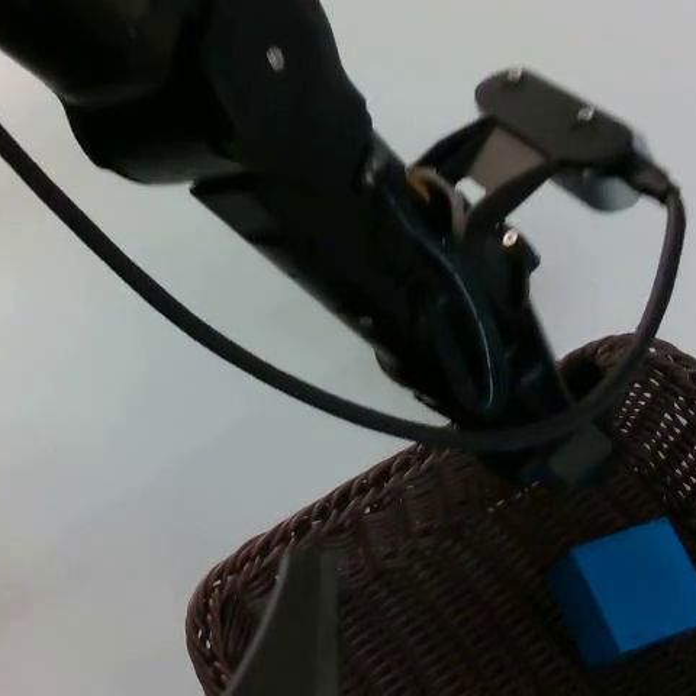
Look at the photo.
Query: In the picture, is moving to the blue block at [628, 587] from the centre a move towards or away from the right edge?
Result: towards
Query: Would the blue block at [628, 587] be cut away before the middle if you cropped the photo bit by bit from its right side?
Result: yes
